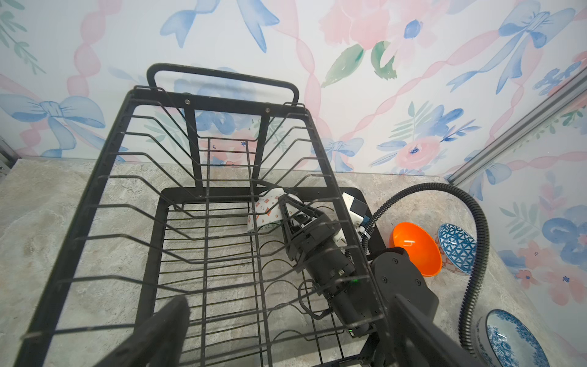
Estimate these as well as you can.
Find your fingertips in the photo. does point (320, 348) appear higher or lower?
Lower.
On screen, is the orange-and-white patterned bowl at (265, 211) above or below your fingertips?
Above.
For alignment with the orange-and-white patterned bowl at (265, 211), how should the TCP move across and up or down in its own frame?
Left: 35 mm; down: 93 mm.
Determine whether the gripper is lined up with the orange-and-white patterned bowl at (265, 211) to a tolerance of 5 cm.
No.
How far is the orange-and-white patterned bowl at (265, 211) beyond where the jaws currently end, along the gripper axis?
222 mm.
